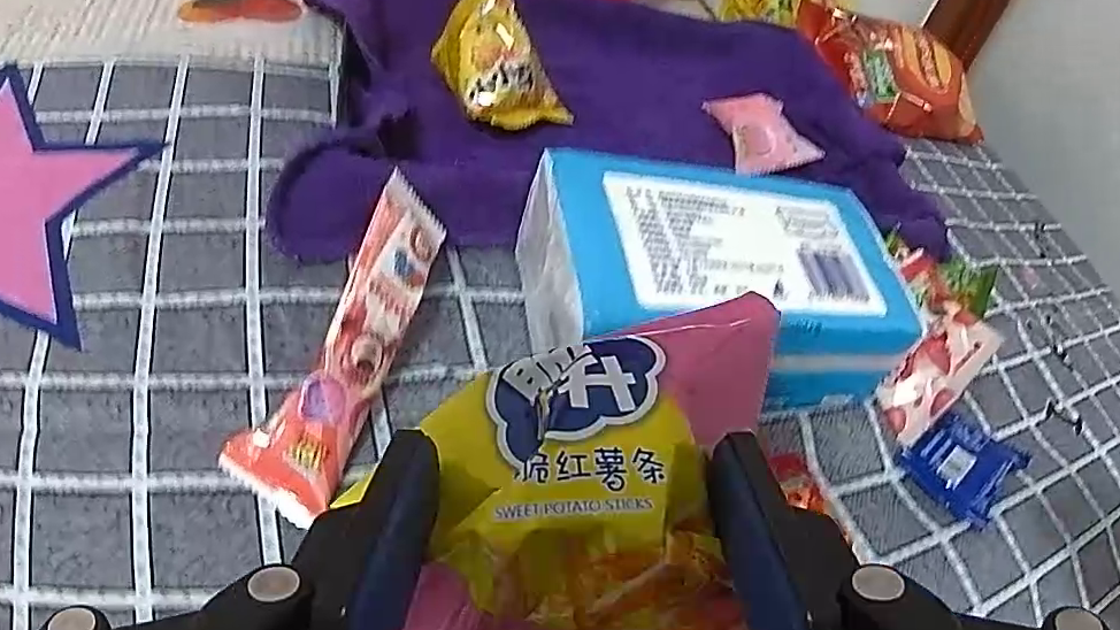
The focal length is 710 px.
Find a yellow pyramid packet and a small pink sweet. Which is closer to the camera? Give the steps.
Yellow pyramid packet: at (498, 55), depth ≈ 34.7 cm
Small pink sweet: at (758, 132), depth ≈ 41.0 cm
Comparison: 34.7 < 41.0
Closer: yellow pyramid packet
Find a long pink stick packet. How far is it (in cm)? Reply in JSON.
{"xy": [355, 354], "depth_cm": 22.1}
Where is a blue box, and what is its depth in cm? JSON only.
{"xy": [713, 262], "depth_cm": 25.3}
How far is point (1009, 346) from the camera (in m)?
0.374
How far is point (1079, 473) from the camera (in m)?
0.311
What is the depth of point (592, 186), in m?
0.262
